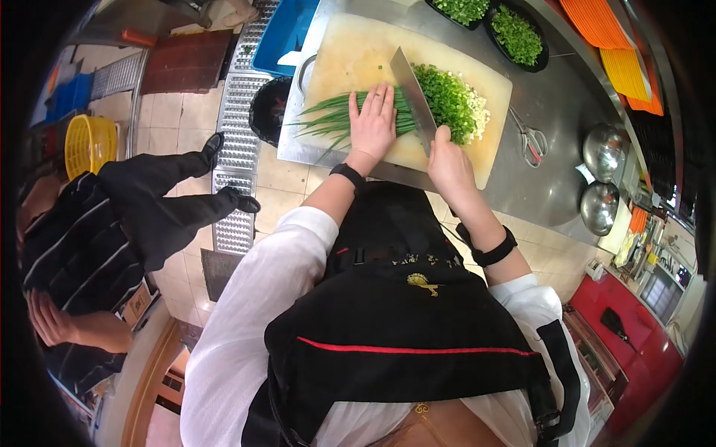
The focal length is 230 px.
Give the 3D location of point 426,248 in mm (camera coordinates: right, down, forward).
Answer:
(93, 37, 329)

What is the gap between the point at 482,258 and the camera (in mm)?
319

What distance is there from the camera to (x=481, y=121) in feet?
1.365

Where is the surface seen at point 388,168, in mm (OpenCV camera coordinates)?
(51, -116, 470)

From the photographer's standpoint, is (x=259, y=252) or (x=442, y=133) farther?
(x=442, y=133)

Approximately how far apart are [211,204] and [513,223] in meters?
1.918

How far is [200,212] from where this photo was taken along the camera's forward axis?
0.799 m

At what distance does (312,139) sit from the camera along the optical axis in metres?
0.417

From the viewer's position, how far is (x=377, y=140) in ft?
1.276

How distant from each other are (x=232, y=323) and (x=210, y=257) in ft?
4.909

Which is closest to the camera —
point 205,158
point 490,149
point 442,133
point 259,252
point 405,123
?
point 259,252

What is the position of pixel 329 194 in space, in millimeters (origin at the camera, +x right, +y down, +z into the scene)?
(-53, -46, 350)

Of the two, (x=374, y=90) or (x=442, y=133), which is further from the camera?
(x=374, y=90)

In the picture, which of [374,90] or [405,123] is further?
[405,123]

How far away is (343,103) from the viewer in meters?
0.387

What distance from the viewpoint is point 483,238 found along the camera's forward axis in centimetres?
29.8

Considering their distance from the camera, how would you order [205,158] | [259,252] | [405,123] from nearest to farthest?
[259,252] → [405,123] → [205,158]

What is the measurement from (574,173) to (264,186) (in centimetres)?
147.8

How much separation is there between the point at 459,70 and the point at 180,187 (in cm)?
155.8

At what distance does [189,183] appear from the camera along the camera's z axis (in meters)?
1.103

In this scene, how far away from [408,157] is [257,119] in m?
0.683

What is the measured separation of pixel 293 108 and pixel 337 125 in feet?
0.319

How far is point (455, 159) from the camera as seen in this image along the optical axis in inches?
11.99
